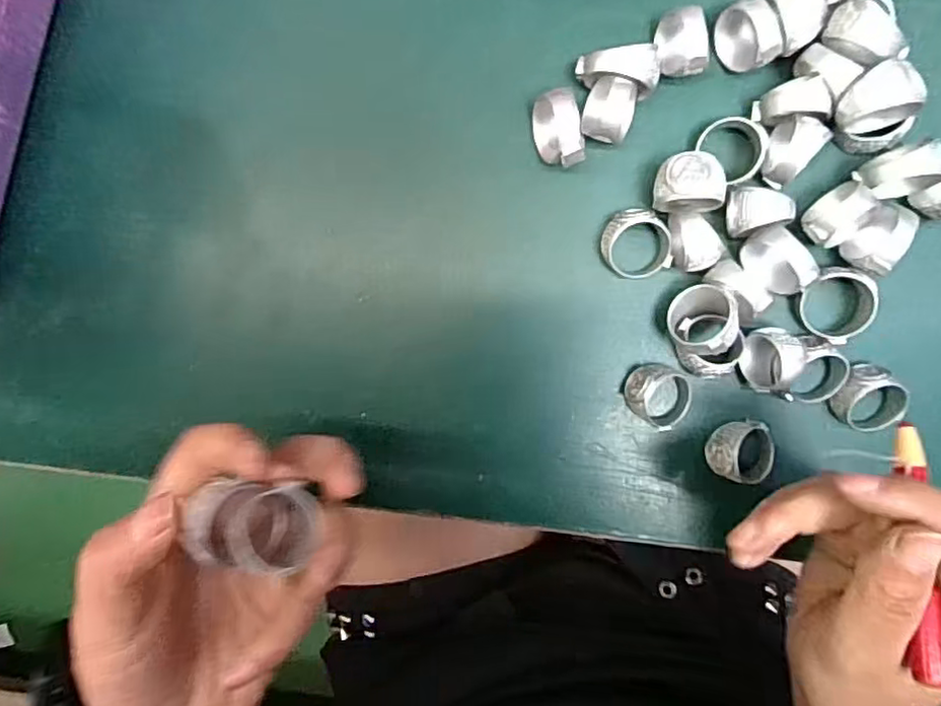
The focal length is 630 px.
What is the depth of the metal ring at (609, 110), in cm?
24.4
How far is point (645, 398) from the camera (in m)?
0.247
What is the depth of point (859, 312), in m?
0.239
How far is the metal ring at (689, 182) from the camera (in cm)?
24.4
